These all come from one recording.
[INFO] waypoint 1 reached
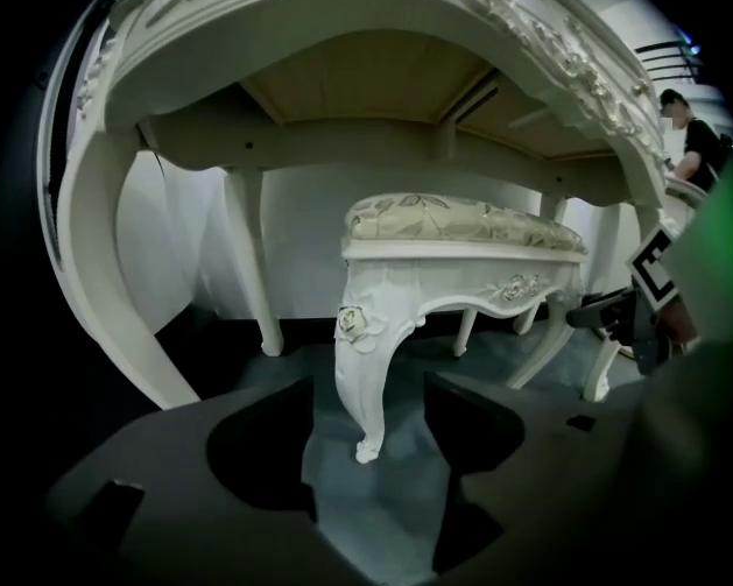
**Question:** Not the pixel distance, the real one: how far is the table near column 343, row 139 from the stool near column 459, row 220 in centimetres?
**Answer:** 33.6 centimetres

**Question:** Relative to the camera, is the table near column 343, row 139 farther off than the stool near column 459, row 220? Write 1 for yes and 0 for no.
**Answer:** 1

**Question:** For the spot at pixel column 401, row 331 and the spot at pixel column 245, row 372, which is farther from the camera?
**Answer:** The spot at pixel column 245, row 372

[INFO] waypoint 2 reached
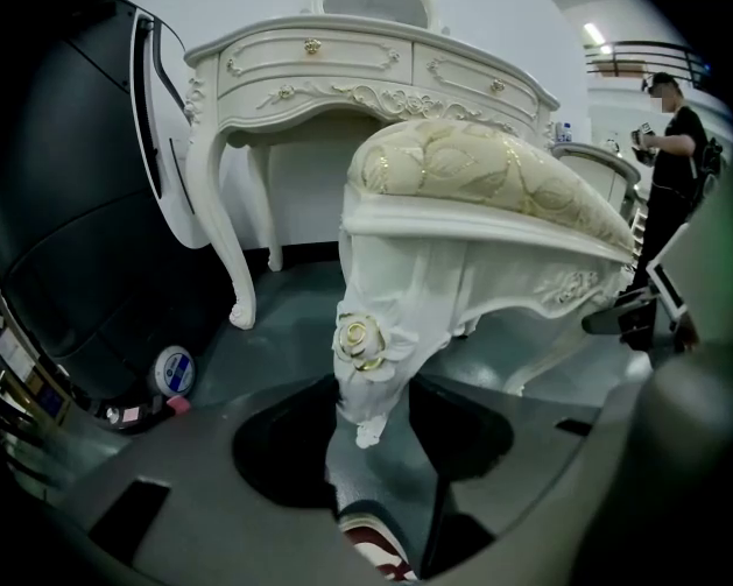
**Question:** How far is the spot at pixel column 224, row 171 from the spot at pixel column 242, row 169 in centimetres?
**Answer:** 6.0 centimetres

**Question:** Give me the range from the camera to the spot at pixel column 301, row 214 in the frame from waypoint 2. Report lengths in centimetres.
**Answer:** 51.8 centimetres

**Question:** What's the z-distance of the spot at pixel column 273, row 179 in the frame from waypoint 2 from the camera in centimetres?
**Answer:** 44.5 centimetres

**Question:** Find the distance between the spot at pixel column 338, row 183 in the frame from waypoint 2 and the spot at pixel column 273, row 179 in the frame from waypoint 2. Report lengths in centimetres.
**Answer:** 20.2 centimetres

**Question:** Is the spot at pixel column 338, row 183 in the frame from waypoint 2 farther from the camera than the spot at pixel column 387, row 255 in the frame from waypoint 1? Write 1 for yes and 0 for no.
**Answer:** 1

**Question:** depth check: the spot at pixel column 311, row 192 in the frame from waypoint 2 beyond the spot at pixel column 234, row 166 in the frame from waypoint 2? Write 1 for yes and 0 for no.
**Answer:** 1

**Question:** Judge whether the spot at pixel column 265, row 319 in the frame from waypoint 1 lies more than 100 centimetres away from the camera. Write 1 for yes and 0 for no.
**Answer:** 0

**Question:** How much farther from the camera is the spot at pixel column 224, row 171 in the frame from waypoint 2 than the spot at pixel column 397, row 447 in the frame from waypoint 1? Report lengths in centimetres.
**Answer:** 4.9 centimetres

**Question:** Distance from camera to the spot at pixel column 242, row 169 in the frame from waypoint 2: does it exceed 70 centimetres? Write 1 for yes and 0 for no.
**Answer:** 0

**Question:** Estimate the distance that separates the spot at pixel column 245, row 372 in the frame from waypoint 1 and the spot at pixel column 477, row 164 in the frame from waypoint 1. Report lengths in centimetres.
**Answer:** 83.9 centimetres

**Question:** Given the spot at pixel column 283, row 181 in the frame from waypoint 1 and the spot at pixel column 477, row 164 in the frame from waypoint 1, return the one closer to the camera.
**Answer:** The spot at pixel column 477, row 164 in the frame from waypoint 1

